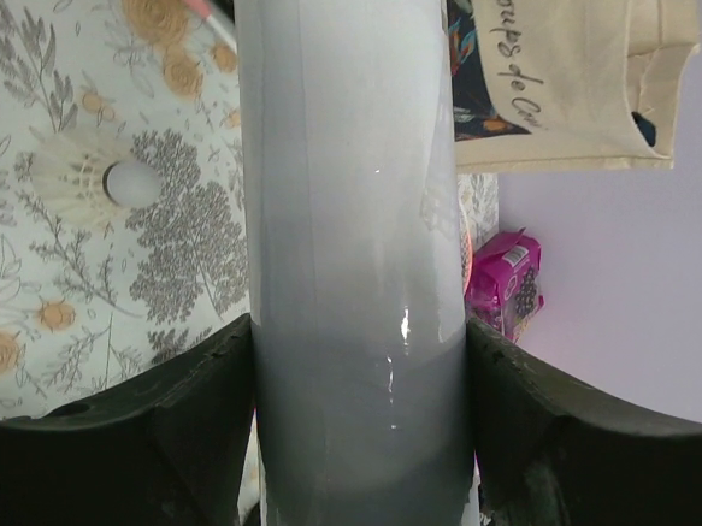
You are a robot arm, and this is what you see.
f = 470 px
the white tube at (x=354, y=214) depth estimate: 11.0 cm
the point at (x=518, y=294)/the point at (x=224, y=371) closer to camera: the point at (x=224, y=371)
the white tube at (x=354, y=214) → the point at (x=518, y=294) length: 62.3 cm
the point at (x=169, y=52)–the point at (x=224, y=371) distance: 29.9 cm
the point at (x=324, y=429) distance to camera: 11.3 cm
